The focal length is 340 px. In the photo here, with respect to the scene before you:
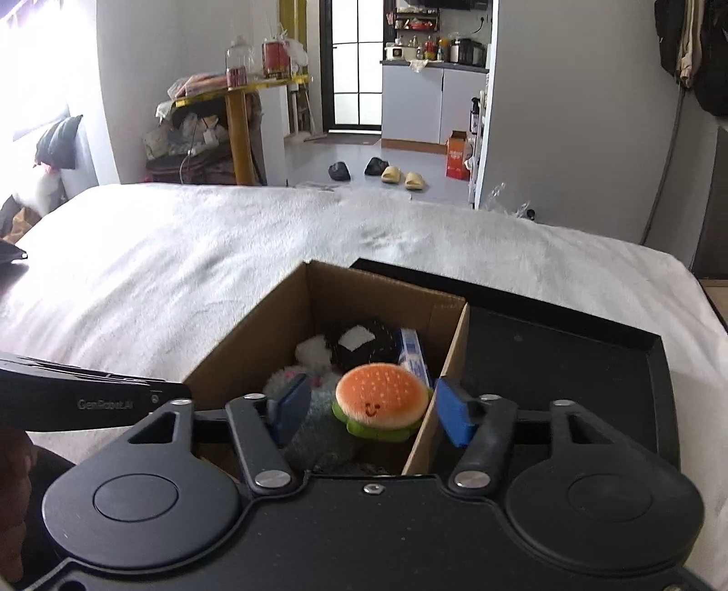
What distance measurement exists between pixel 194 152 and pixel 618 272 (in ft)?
4.875

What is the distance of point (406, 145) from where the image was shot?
2.515 meters

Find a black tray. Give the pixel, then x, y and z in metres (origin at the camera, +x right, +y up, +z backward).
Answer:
(569, 364), at (0.213, -0.071, -0.321)

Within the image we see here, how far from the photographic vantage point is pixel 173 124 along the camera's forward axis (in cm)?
126.2

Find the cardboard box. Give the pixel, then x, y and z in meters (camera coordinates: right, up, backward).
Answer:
[273,328], at (-0.083, -0.024, -0.274)

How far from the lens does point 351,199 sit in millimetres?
669

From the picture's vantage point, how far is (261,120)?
1.479 metres

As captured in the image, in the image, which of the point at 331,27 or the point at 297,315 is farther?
the point at 331,27

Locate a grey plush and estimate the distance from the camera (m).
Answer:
[319, 437], 0.203 m

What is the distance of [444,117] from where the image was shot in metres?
2.300

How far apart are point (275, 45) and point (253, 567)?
47.24 inches

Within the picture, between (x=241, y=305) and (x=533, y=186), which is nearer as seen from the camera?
(x=241, y=305)

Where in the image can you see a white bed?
(182, 255)

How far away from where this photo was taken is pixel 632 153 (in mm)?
1099

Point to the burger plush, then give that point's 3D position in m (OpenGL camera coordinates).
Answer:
(382, 401), at (0.006, -0.061, -0.195)

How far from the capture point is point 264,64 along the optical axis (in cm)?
88.0

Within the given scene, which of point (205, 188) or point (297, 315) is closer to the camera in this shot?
point (297, 315)

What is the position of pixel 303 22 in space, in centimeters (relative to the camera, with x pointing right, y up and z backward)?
(-65.3, 258.2, -232.6)

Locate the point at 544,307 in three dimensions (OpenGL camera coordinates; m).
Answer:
(0.198, -0.009, -0.357)

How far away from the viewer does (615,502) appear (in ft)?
0.135

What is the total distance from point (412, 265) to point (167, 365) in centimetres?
35.4

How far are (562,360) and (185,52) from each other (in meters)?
2.036
